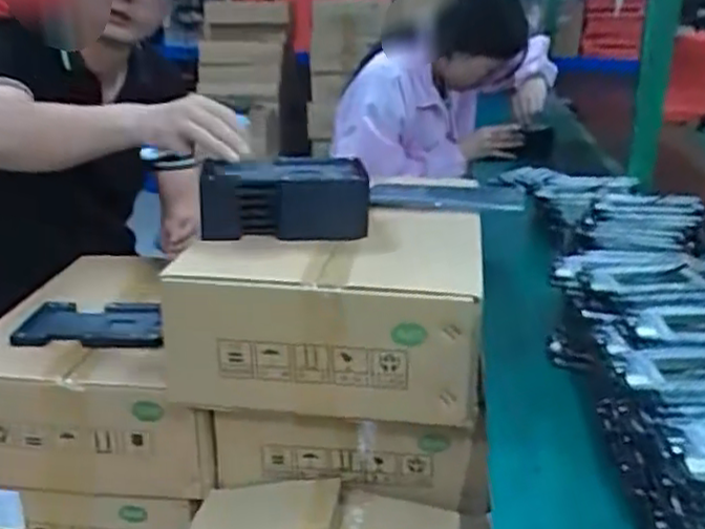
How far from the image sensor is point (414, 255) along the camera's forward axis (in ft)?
2.505

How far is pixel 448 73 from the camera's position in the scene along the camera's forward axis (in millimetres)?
1673

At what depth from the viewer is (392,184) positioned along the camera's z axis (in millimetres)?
1013

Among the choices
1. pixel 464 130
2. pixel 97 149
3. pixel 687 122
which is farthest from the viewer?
pixel 687 122

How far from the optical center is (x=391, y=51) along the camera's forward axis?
5.468 feet

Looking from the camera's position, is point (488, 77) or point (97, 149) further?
point (488, 77)

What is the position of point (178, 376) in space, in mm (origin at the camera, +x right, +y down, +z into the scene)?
(-178, 115, 765)

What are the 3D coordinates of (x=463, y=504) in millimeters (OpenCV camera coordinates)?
(124, 268, 834)

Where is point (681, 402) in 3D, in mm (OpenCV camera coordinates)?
(241, 101, 547)

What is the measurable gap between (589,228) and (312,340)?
0.573 meters

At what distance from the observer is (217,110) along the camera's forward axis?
2.564ft

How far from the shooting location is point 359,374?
0.723 m

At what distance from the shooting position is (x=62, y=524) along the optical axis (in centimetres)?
88.3

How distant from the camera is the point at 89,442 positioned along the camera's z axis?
0.828 meters

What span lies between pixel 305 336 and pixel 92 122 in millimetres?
366

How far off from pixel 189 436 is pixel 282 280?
8.94 inches

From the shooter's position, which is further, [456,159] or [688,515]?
[456,159]

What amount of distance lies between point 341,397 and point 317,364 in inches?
1.69

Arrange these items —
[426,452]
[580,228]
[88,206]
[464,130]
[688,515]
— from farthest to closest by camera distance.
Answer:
[464,130] > [580,228] > [88,206] > [426,452] > [688,515]

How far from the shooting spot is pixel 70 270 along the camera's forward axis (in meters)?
1.173

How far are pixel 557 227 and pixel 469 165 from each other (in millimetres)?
612

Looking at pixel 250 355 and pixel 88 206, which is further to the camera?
pixel 88 206

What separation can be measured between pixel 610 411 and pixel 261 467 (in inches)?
15.17
